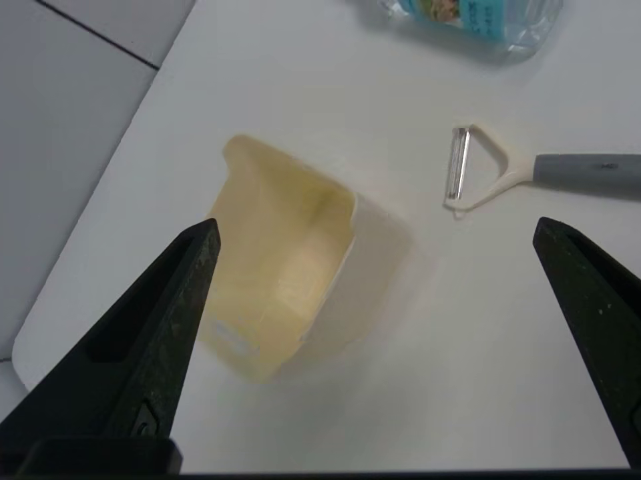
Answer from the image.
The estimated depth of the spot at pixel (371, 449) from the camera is 32.4 cm.
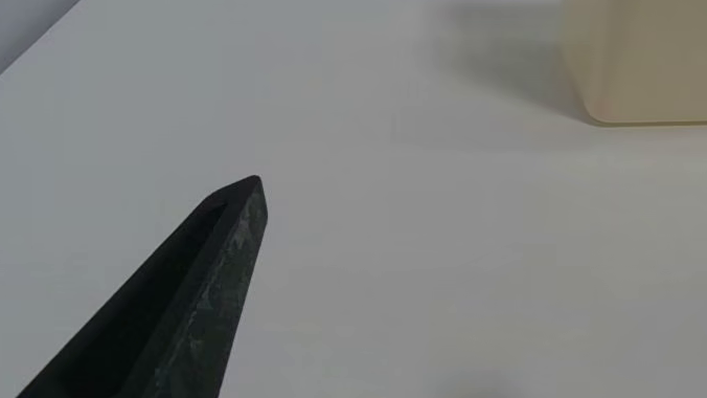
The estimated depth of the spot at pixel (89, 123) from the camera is 33.9 cm.
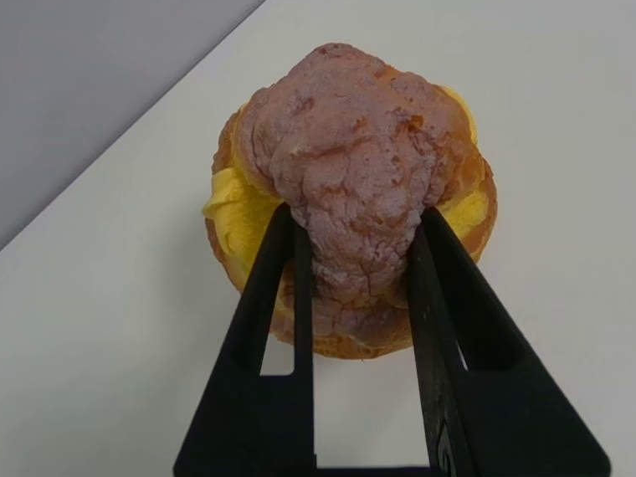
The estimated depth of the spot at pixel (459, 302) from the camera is 9.2 cm.
